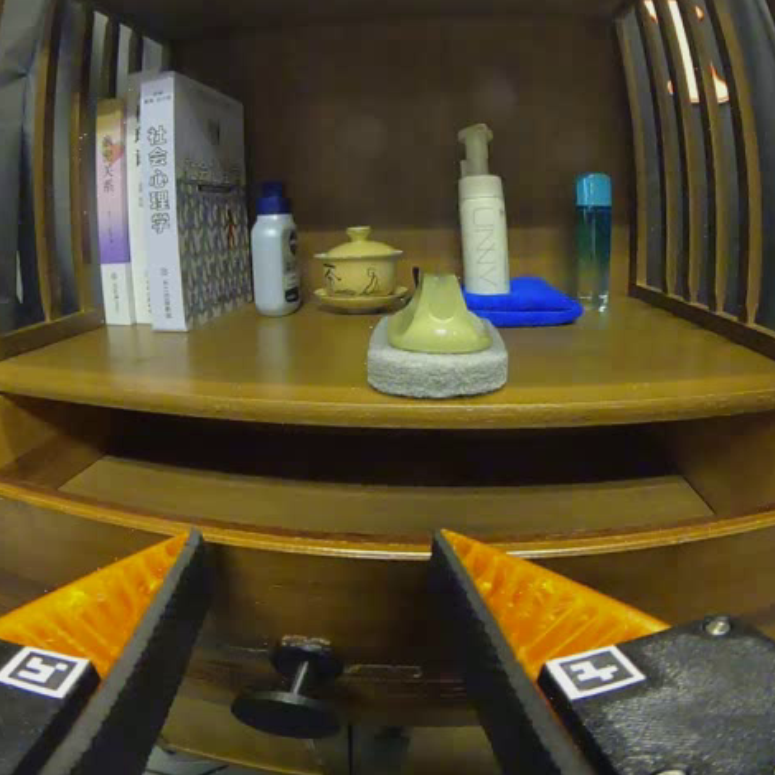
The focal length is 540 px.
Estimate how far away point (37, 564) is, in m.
0.156
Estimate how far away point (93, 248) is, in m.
0.472
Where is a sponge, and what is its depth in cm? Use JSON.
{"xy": [414, 375], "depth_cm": 26.4}
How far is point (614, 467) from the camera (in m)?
0.364
